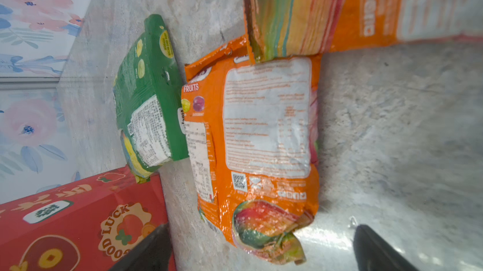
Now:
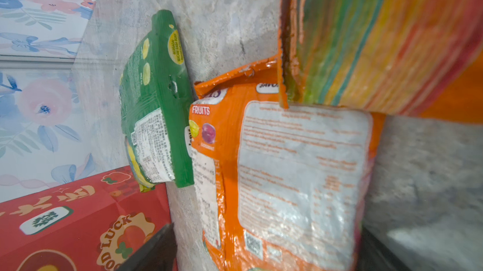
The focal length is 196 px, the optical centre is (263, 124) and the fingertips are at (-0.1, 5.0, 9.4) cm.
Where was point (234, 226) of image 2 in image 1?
[223, 172]
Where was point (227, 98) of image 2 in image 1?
[212, 72]
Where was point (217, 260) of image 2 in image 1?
[211, 214]
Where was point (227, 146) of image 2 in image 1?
[214, 109]
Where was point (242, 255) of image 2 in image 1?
[232, 195]
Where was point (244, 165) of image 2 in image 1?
[228, 118]
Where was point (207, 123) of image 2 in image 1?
[197, 96]
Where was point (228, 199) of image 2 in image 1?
[217, 151]
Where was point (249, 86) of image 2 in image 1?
[228, 60]
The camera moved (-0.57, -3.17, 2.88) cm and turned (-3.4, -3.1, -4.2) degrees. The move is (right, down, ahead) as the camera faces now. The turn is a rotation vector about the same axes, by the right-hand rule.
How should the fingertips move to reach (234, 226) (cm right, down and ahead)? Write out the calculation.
In image 1: (223, 172)
Lens distortion: small
Corrected for the turn = (223, 172) rotated by (3.4, 3.1, 4.2) degrees = (231, 157)
Disparity in y = 157 − 226 = -69 px
Pixels from centre = 157 − 124 = 33 px
Depth = (focal length × move down − pixels from centre × move ahead) ÷ disparity = (196 × (-3.17) − 33 × 2.88) ÷ (-69) = (-621.32 − 95.04) ÷ (-69) = -716.36 ÷ (-69) = 10.4 cm
Right of the camera ≈ -1.5 cm
Down from the camera ≈ 5.1 cm
Offset = (right, down, depth) − fingertips = (-1.5, 5.1, 10.4) − (-0.1, 5.0, 9.4) = (-1.4, 0.1, 1.0) cm
Between the fingers? maybe
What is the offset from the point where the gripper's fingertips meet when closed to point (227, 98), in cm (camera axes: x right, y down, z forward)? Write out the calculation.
In image 1: (212, 72)
Lens distortion: small
Corrected for the turn = (212, 72) rotated by (3.4, 3.1, 4.2) degrees = (227, 57)
Disparity in y = 57 − 98 = -41 px
Pixels from centre = 57 − 124 = -67 px
Depth = (focal length × move down − pixels from centre × move ahead) ÷ disparity = (196 × (-3.17) − (-67) × 2.88) ÷ (-41) = (-621.32 − (-192.96)) ÷ (-41) = -428.36 ÷ (-41) = 10.4 cm
Right of the camera = (x − centre x) × depth ÷ focal length = (227 − 263) × 10.4 ÷ 196 = -1.9 cm
Down from the camera = (y − centre y) × depth ÷ focal length = (98 − 124) × 10.4 ÷ 196 = -1.4 cm
Offset = (right, down, depth) − fingertips = (-1.9, -1.4, 10.4) − (-0.1, 5.0, 9.4) = (-1.8, -6.4, 1.0) cm
Between the fingers? no
